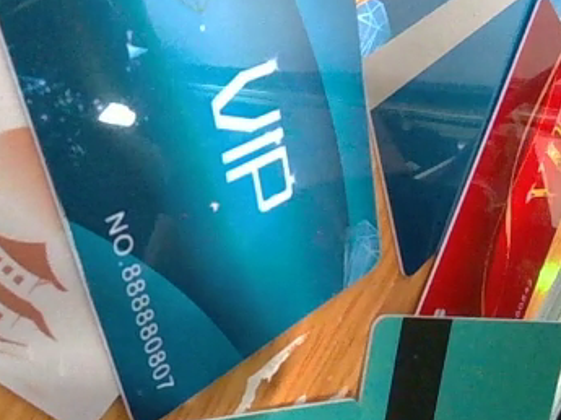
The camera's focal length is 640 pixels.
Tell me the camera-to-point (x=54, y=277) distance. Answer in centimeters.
7.2
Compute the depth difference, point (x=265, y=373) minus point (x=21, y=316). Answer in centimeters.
3.2
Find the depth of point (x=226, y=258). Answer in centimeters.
9.0
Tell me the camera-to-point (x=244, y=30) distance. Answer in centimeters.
8.5
